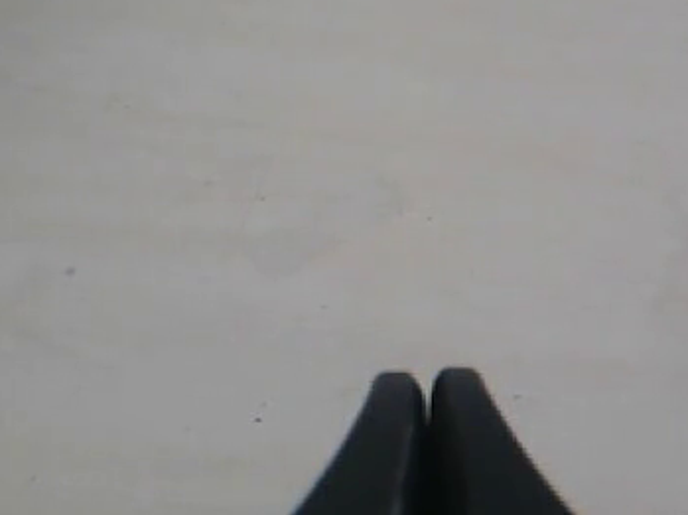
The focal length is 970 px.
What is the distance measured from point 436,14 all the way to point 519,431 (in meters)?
0.328

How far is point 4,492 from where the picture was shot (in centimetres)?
31.9

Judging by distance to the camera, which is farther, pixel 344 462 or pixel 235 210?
pixel 235 210

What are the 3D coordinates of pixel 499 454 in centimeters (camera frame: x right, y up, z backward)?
(1.5, -1.9, -9.5)

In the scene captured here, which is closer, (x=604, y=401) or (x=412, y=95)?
(x=604, y=401)

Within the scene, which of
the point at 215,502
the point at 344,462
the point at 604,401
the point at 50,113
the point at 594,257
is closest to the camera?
the point at 344,462

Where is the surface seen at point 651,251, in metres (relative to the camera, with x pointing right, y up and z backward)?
(0.137, 0.002, -0.424)

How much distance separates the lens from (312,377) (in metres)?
0.359

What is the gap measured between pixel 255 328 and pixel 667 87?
0.301 meters

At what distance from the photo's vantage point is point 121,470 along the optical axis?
0.326 metres

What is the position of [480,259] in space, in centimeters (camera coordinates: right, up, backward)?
(5.8, -0.1, -41.5)

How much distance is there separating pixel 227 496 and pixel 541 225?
192 mm

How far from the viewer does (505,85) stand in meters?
0.532

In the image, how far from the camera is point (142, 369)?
1.179 feet

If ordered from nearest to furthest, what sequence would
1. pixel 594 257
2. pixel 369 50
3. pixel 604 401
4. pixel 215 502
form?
pixel 215 502, pixel 604 401, pixel 594 257, pixel 369 50

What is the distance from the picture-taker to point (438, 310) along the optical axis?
0.389m

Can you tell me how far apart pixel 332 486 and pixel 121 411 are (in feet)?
0.877

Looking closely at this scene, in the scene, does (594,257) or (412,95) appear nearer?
(594,257)

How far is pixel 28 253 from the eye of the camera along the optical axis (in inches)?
15.92

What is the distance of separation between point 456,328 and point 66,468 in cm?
14.8

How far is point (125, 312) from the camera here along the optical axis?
38.1 centimetres

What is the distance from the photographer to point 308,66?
53.4 centimetres

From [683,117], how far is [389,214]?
19.2 centimetres
